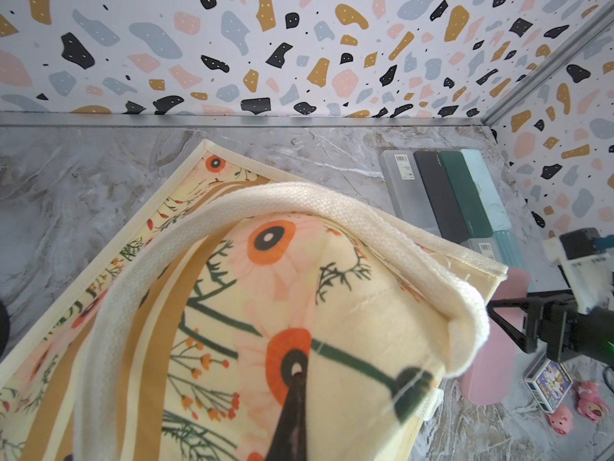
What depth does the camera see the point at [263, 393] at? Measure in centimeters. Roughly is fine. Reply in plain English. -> In this image, the depth of the point at [263, 393] is roughly 10 cm.
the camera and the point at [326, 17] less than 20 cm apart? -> no
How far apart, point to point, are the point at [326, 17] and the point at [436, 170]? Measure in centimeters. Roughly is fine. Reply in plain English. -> As the crow flies, the point at [326, 17] to the point at [436, 170] is 34 cm.
